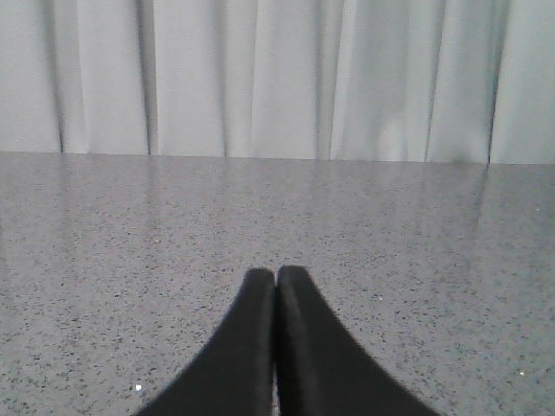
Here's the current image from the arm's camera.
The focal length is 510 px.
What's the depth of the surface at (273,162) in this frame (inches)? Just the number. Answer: 28.6
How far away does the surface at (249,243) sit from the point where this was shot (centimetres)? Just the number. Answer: 47.4
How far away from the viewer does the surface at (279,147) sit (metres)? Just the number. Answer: 0.752
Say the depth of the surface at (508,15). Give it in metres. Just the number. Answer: 0.711
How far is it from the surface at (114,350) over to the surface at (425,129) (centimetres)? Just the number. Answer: 57.7
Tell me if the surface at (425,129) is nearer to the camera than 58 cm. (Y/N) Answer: N
